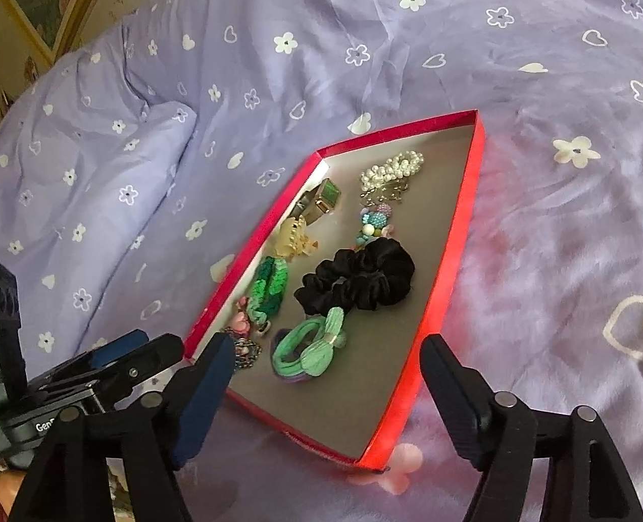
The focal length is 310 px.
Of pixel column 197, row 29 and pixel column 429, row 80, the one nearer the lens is pixel column 429, row 80.
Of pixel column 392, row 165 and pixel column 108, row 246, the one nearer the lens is pixel column 392, row 165.
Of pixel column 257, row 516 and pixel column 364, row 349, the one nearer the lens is pixel column 257, row 516.
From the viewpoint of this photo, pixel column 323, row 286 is 8.8 inches away.
